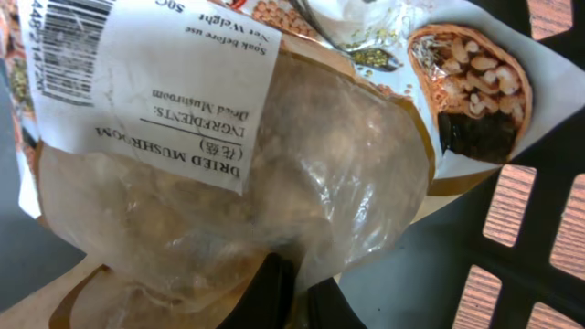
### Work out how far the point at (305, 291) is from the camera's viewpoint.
0.076 m.

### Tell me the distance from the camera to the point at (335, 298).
0.066 m.

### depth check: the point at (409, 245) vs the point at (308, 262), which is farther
The point at (409, 245).

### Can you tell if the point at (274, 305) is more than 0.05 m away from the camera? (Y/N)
Y.

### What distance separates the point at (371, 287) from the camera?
0.115 m.

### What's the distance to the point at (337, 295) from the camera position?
0.067 m.

